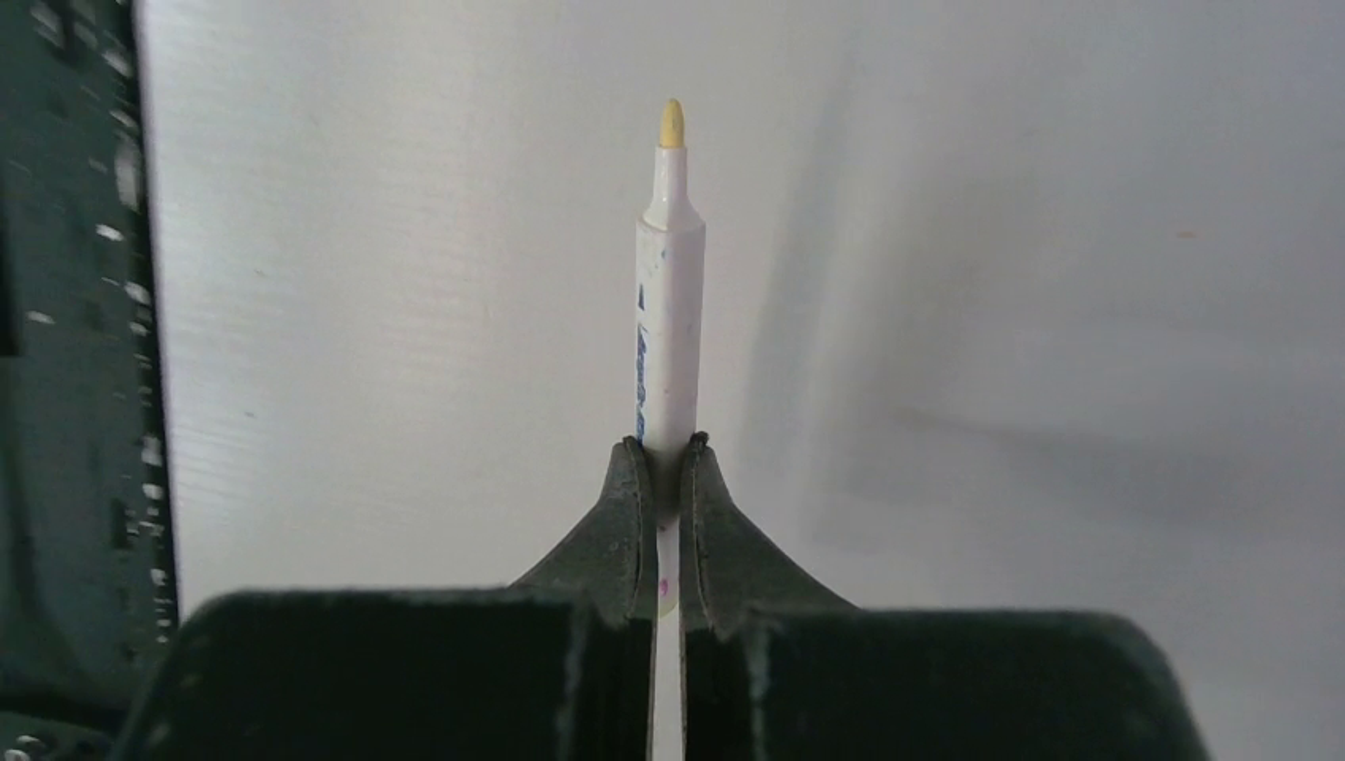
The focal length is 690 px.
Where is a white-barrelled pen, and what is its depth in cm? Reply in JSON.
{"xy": [670, 230], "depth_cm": 12.1}
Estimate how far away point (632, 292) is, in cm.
19.1
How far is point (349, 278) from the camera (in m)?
0.195
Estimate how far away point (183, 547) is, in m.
0.230
